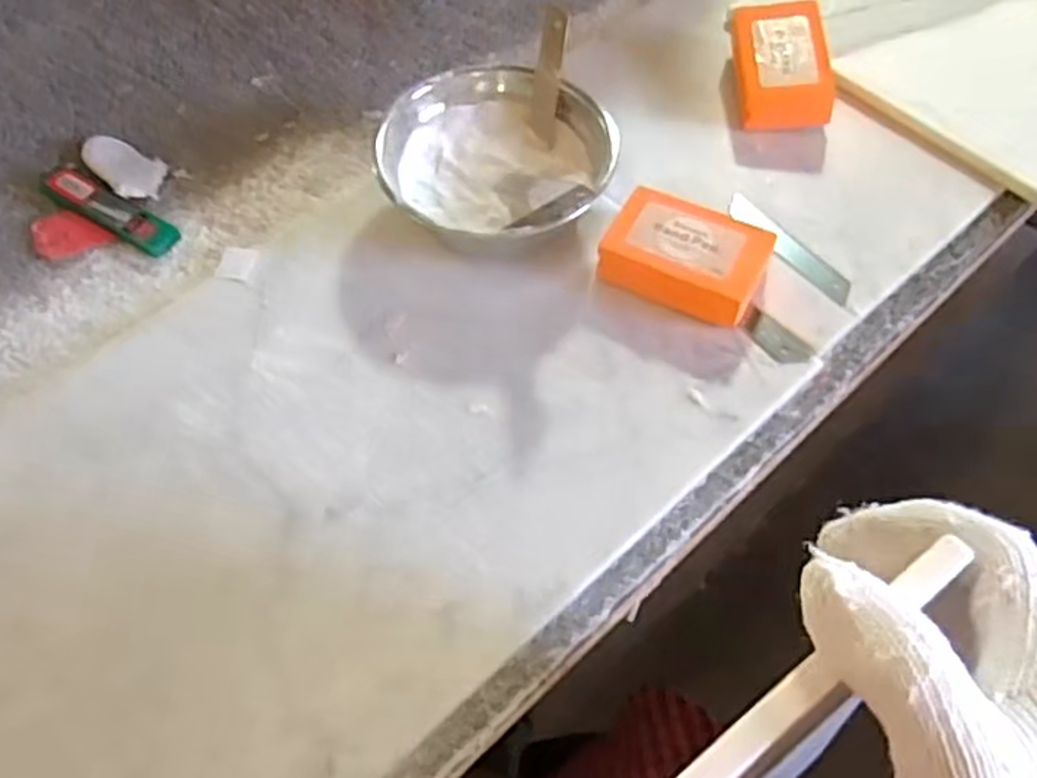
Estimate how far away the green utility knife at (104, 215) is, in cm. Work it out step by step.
Edges: (46, 174), (175, 245)
True size across the line of sight ~ 9.8 cm
Size in the image = sqrt((175 - 46)**2 + (245 - 174)**2) = 147 px
Focal length ~ 870 px
Depth = focal length * true size / size in the image = 870 * 9.8 / 147 = 58.0 cm
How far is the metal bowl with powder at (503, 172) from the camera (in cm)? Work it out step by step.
Edges: (374, 159), (619, 159)
True size across the line of sight ~ 15.7 cm
Size in the image = 619 - 374 = 245 px
Depth = focal length * true size / size in the image = 870 * 15.7 / 245 = 55.8 cm
